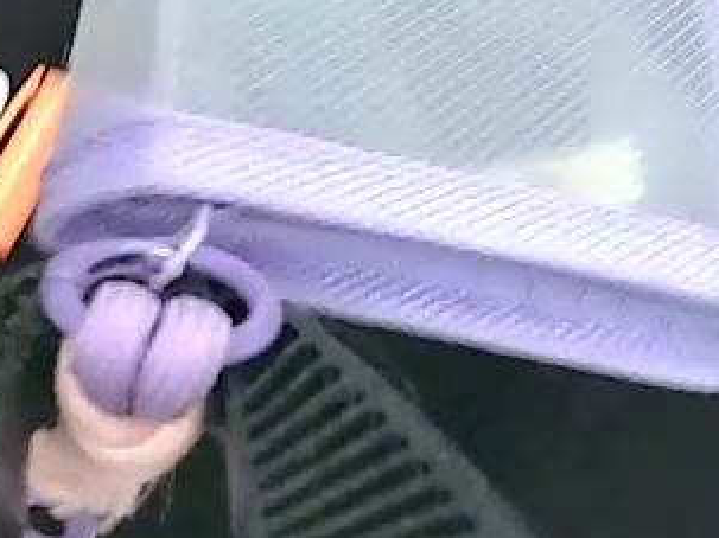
point (188, 408) observed depth: 4.5 inches
straight-line distance point (188, 273) to point (316, 415): 1.0 inches
point (423, 316) depth value: 6.7 inches
range to point (575, 304): 7.2 inches
point (126, 266) z-depth: 4.7 inches
camera depth of point (188, 273): 4.8 inches
distance camera to point (316, 415): 4.2 inches
point (274, 415) depth (from camera): 4.2 inches
